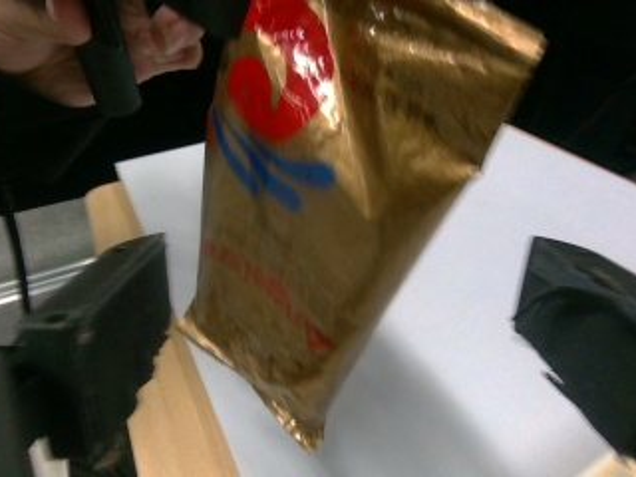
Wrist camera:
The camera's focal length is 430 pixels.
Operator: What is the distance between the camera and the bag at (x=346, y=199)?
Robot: about 4.0 in
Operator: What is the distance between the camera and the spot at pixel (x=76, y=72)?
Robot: about 8.5 in
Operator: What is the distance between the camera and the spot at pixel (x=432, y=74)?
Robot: about 3.6 in
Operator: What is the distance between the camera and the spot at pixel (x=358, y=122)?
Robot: about 3.8 in
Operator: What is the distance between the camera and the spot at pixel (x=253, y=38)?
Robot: about 4.3 in
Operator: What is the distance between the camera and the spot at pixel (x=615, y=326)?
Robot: about 2.8 in
